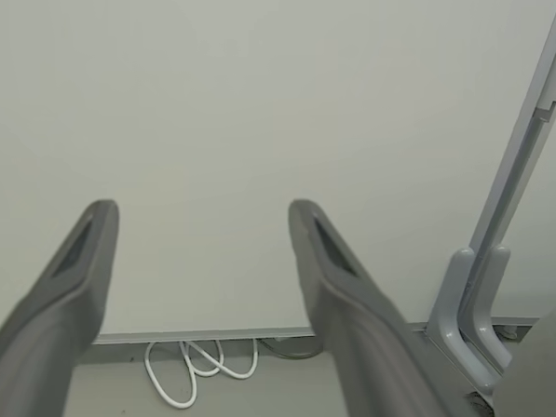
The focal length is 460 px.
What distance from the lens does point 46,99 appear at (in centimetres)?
51.5

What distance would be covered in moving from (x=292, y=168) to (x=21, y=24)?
1.285ft

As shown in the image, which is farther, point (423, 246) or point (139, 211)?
point (423, 246)

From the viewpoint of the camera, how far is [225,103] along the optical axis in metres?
0.585

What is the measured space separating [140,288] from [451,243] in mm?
519

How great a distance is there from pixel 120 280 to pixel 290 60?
0.392 meters

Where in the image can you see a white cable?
(201, 364)

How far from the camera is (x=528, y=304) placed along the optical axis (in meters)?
0.964

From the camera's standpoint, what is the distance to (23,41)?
1.572 ft

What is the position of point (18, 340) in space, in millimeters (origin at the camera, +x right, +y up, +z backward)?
(-39, -20, -66)

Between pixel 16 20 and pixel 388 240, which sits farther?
pixel 388 240

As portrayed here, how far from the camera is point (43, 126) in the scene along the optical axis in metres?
0.527

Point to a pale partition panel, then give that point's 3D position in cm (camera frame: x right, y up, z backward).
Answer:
[182, 47], at (-11.6, 19.7, -53.7)

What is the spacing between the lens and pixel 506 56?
0.680 metres

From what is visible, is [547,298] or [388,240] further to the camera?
[547,298]

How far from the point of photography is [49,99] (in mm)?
516

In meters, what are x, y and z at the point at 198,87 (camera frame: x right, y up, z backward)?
(-0.100, 0.154, -0.565)

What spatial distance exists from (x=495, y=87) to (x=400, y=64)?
0.166m

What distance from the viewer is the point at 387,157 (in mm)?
699
